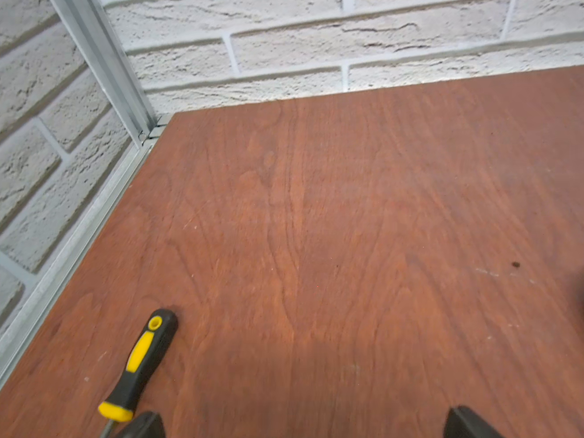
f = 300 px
By how much should the gripper move forward to bring its tips level with the screwdriver located at <139, 367>? Tell me briefly. Answer: Roughly 6.1 cm.
The screwdriver located at <139, 367> right of the gripper? Answer: no
